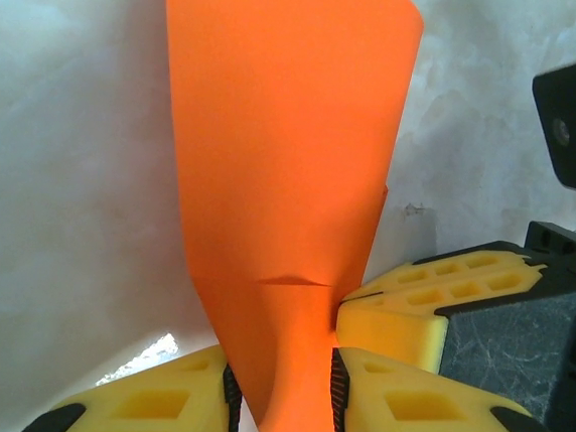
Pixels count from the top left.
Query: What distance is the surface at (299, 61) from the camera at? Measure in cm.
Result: It's roughly 11.1 centimetres from the lens.
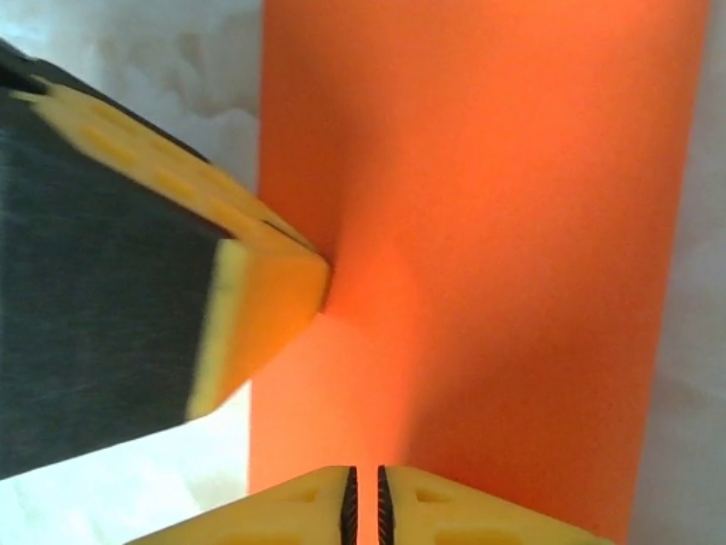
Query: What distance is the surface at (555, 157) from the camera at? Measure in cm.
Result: It's roughly 9.6 centimetres from the lens.
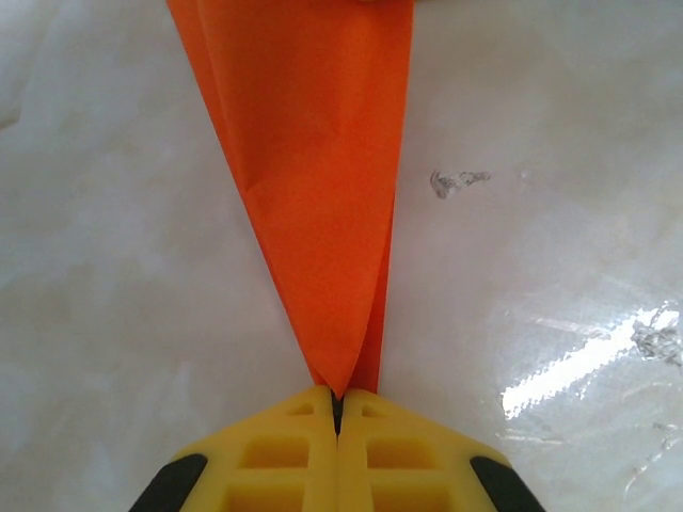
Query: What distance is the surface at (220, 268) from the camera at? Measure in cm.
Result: It's roughly 9.8 centimetres from the lens.
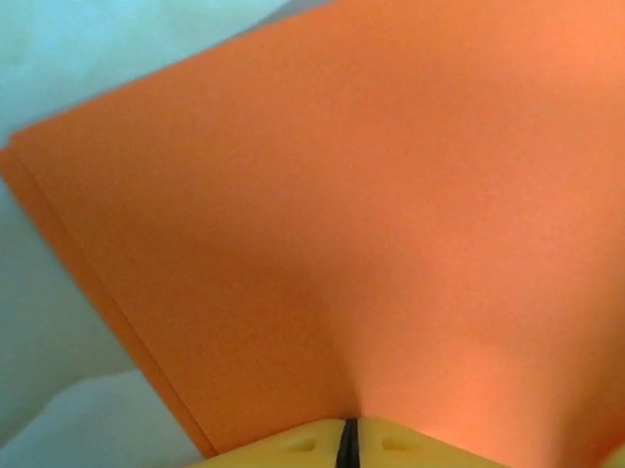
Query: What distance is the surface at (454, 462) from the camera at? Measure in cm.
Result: It's roughly 7.0 centimetres from the lens.
